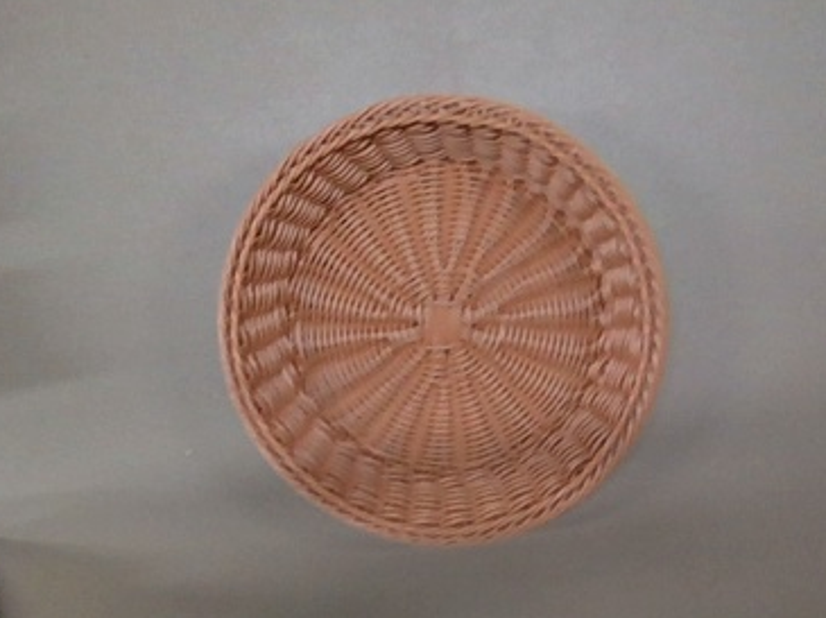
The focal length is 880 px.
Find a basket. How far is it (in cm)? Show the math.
Location: (442, 318)
Edge pixels: (425, 542), (462, 98)
Apparent size = sqrt((462 - 425)^2 + (542 - 98)^2) = 446 px
True size: about 29.1 cm
Depth = focal length * true size / apparent size = 880 * 29.1 / 446 = 57.4 cm
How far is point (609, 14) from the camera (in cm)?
58.8
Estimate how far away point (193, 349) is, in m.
0.632
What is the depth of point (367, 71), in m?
0.594
